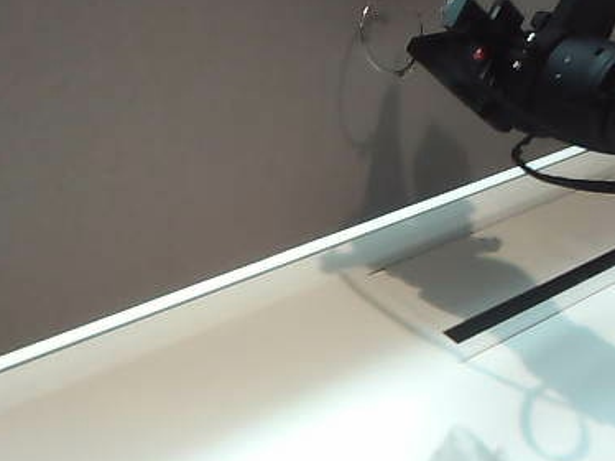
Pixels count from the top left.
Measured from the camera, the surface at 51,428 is 439 mm away.
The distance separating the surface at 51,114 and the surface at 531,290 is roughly 387 mm.
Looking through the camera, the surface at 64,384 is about 470 mm away.
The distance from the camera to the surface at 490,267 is 617 mm.
